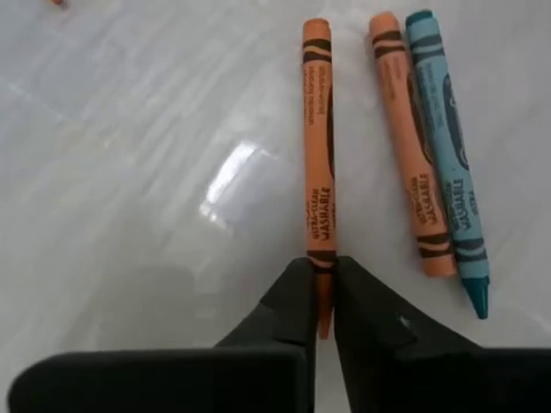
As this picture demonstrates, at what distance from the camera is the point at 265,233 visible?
100 mm

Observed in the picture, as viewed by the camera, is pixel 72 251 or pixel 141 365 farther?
pixel 72 251

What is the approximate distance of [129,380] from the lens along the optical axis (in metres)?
0.037

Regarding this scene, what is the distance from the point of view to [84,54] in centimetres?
9.9

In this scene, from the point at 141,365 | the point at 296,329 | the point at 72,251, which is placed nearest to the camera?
the point at 141,365

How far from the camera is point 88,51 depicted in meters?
0.100

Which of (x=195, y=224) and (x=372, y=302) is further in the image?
(x=195, y=224)

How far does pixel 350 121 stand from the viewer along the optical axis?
4.05 inches

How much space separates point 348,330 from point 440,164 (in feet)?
0.168

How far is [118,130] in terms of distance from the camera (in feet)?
0.326

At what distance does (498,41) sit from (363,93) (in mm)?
43

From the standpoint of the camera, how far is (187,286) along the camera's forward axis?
9.9cm

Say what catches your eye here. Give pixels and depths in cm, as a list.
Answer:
- teal crayon (444, 145): 9.7 cm
- orange crayon (317, 137): 9.7 cm

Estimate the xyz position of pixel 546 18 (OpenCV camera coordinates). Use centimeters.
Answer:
(7.8, -5.4, 10.4)

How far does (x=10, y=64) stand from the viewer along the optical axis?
0.324ft

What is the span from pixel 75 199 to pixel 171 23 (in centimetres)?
5.3

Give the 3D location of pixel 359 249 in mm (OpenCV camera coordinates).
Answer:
(23, 12, 102)

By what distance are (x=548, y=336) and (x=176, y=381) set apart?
0.363ft
